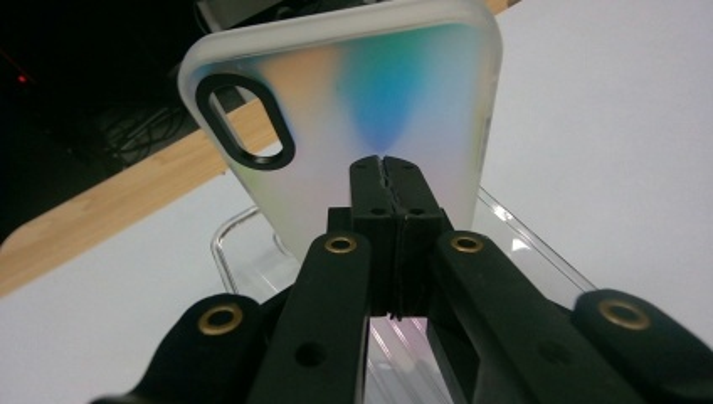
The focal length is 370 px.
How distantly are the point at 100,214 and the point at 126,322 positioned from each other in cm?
13.8

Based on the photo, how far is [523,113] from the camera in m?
0.26

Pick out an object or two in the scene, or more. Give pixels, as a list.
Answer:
- frosted iridescent phone case (353, 108)

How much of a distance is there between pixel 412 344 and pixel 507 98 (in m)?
0.19

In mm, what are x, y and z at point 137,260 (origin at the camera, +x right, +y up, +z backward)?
(-147, -39, -244)

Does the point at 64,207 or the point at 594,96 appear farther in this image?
the point at 64,207

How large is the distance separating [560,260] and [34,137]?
1.40 m

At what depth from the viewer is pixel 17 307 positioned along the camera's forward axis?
23.7 centimetres

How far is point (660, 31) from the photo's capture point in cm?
28.2

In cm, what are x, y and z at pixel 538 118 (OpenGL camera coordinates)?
(12.6, 5.8, -25.1)

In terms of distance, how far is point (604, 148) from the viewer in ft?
0.74

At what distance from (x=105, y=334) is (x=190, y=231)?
77mm

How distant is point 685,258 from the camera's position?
0.583 feet

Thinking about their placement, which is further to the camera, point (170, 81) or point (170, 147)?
point (170, 81)

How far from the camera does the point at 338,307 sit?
60 millimetres

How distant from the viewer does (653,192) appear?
0.20 m

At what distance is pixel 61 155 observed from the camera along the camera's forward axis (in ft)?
3.65

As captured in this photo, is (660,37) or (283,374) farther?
(660,37)
